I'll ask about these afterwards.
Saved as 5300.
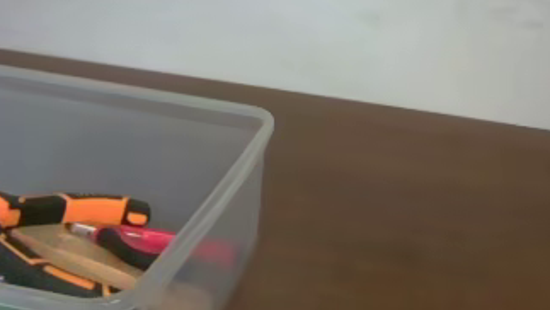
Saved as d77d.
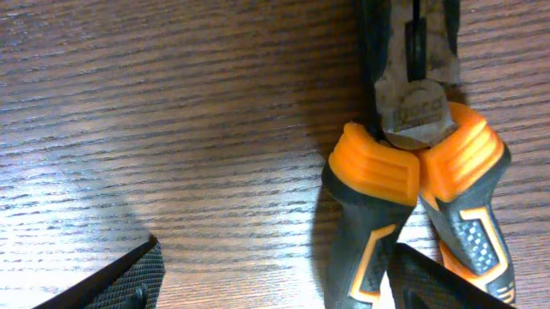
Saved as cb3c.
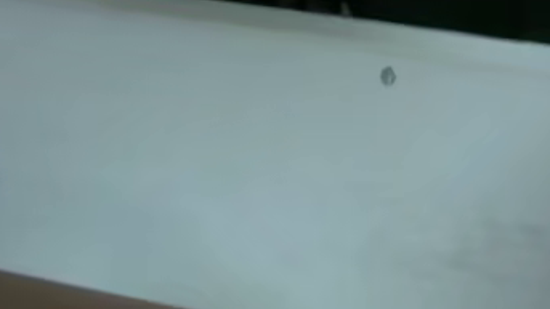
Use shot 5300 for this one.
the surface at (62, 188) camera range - 43.5 centimetres
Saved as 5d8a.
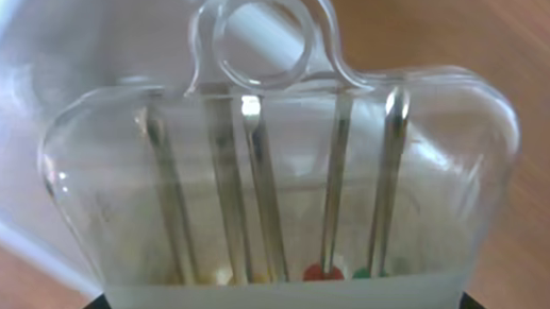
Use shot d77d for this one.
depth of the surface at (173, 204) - 8.8 centimetres
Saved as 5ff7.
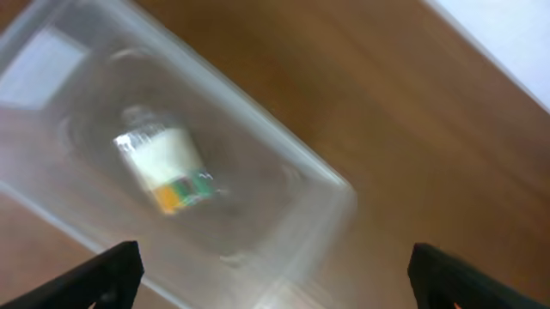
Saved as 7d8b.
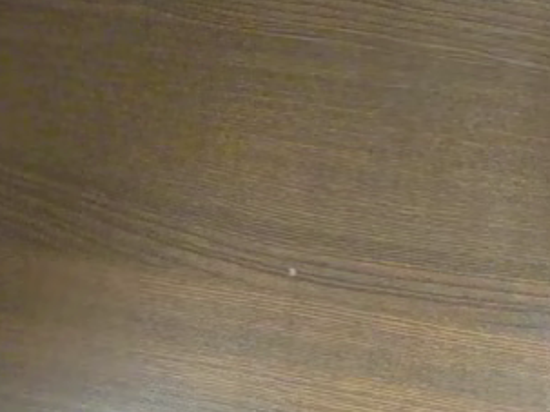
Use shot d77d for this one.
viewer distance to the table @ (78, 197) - 8.5 centimetres
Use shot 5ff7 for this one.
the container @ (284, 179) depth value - 36.8 centimetres
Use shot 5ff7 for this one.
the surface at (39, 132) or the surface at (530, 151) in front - the surface at (39, 132)
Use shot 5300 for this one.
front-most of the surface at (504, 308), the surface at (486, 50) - the surface at (504, 308)
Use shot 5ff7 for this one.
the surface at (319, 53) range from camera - 37.2 centimetres
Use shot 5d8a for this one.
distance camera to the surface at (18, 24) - 26.8 centimetres
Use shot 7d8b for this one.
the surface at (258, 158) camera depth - 41.5 centimetres
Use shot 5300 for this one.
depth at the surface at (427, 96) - 61.8 centimetres
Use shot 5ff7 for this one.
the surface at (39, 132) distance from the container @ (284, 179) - 30.2 centimetres
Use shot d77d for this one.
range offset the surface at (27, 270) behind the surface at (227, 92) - 2.7 centimetres
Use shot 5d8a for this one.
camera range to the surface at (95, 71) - 27.5 centimetres
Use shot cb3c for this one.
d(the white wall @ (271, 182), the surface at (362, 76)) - 17.3 centimetres
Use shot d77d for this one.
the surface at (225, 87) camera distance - 7.2 centimetres
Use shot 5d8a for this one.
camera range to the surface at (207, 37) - 26.5 centimetres
